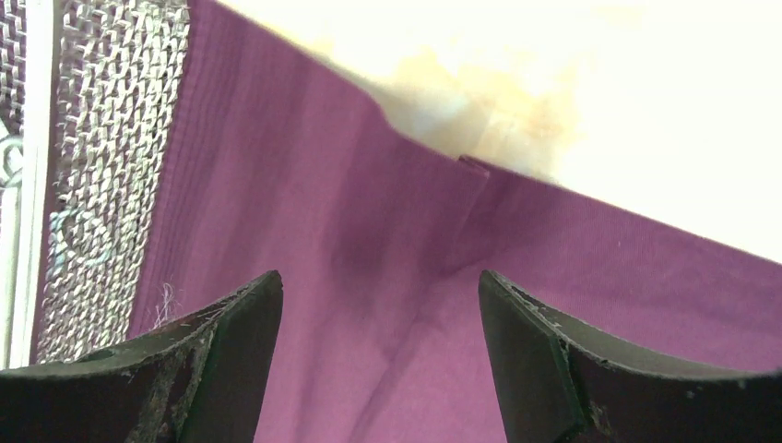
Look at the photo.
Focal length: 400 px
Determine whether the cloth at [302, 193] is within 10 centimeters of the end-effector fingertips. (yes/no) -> yes
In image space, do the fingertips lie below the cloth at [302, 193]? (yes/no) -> yes
